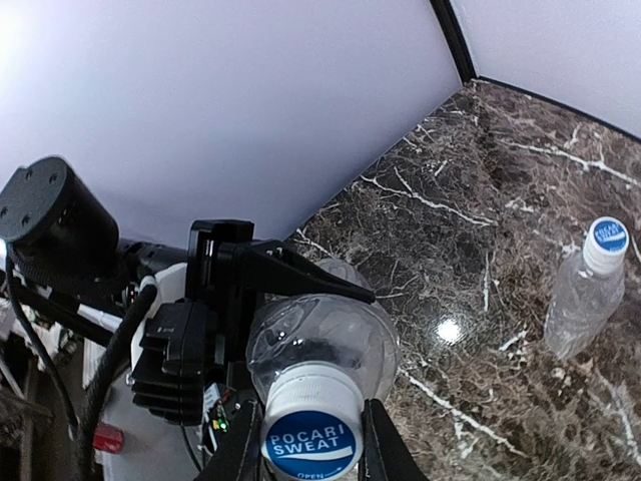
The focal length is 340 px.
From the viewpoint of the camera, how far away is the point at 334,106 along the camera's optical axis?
60.9 cm

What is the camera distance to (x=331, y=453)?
79 mm

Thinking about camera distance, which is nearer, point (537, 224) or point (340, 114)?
point (537, 224)

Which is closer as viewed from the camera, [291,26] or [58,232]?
[58,232]

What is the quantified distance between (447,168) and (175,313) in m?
0.531

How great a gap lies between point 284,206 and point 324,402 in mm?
612

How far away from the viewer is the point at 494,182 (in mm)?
477

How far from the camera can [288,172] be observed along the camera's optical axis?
64.5 cm

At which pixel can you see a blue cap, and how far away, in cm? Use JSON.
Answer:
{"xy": [607, 235], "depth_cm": 16.1}

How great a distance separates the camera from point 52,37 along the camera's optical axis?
0.345 m

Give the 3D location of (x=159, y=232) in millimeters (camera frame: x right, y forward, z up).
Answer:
(-281, 595, 15)

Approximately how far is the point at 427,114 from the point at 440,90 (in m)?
0.065

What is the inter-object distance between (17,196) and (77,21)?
1.342ft

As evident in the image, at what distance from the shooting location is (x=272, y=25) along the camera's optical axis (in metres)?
0.485

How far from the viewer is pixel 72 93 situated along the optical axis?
0.406m

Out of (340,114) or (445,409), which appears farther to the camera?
(340,114)

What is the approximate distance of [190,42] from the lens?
449 millimetres

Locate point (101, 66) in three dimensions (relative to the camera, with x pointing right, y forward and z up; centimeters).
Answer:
(-31.8, 40.7, 26.5)
